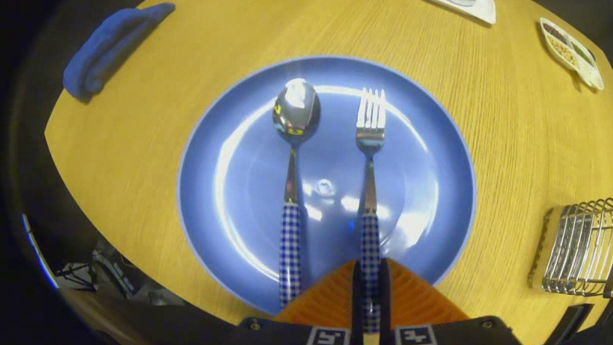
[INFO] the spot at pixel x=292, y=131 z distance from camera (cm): 18
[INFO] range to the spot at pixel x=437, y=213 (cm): 15
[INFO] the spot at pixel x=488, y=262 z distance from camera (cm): 15
